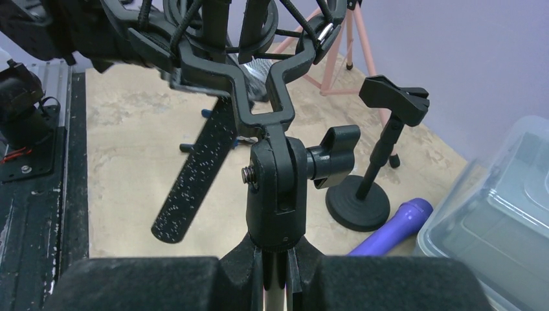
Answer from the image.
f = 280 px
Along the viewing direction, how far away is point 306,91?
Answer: about 28.3 inches
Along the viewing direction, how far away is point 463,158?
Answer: about 23.3 inches
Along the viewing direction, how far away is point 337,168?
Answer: about 3.6 inches
